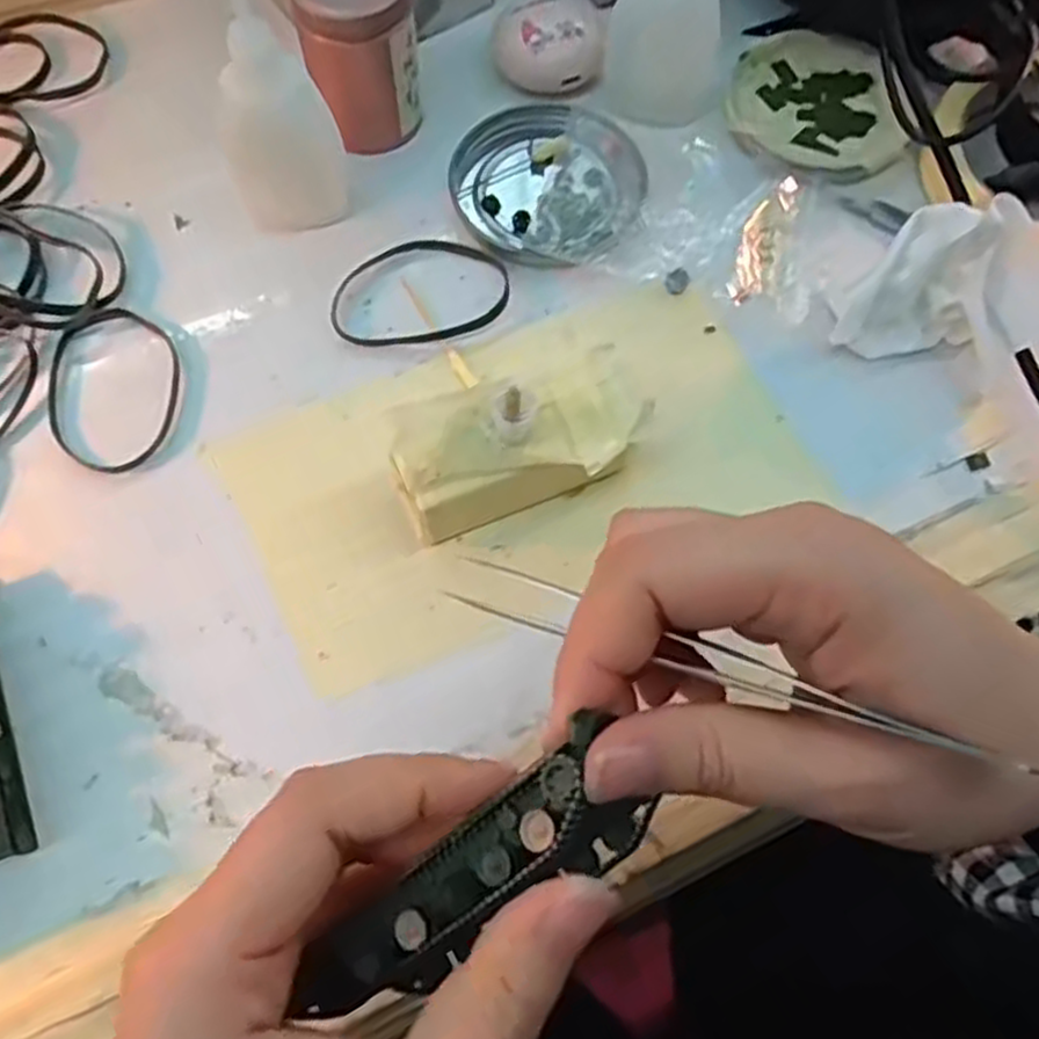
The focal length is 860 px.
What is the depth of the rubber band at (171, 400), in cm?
32.0
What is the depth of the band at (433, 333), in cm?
33.9
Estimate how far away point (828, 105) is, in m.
0.37
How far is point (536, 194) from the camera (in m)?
0.35
